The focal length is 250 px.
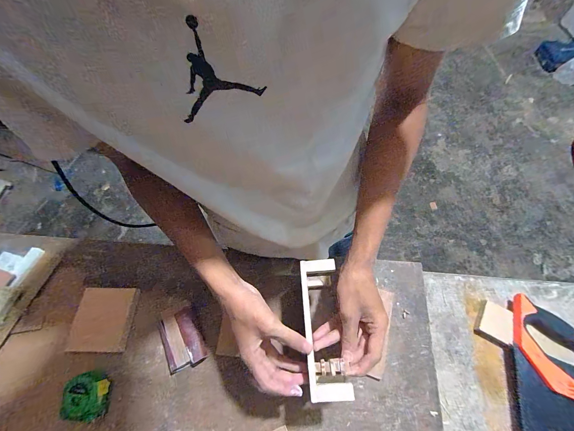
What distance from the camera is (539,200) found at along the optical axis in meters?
1.502

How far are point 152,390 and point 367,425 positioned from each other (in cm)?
37.1

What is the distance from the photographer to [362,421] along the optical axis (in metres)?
0.404

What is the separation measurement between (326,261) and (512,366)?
1.302 feet

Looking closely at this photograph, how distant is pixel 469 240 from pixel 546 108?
135.3 centimetres

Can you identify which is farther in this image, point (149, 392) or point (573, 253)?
point (573, 253)

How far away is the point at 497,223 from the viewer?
1.456 m

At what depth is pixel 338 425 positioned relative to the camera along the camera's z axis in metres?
0.407

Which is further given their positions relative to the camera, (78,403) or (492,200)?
(492,200)

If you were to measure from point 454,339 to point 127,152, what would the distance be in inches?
24.19

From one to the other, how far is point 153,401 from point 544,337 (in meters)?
0.704

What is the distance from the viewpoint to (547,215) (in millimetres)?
1457

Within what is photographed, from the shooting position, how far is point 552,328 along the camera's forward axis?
18.22 inches

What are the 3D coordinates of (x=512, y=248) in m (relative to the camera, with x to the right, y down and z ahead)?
(1.227, 0.178, 1.373)

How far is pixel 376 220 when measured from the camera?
362 millimetres

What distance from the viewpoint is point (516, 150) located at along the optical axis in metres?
1.705

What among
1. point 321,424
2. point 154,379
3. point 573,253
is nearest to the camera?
point 321,424

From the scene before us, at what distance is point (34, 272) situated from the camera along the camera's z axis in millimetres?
561

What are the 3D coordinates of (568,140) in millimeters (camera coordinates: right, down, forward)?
(1890, -505, 1694)

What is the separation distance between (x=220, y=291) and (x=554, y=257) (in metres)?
1.807

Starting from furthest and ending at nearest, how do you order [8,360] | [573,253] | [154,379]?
1. [573,253]
2. [8,360]
3. [154,379]

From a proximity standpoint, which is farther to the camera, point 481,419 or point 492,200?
point 492,200

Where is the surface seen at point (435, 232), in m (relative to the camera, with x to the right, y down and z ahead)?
(0.857, 0.096, 1.461)
